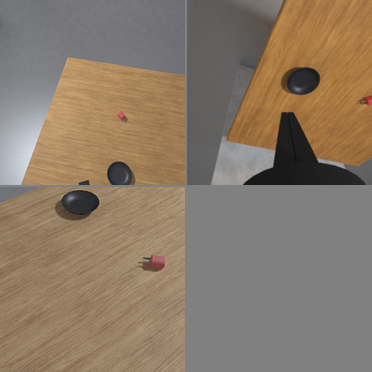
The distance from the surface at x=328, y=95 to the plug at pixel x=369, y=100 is fourteen centimetres.
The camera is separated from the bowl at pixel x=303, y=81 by forty-eight centimetres.
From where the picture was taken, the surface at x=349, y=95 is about fifty-four centimetres away.
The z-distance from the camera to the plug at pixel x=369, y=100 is fifty-four centimetres.
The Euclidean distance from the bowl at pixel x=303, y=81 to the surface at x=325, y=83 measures eight centimetres.
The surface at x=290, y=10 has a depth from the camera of thirty-six centimetres.
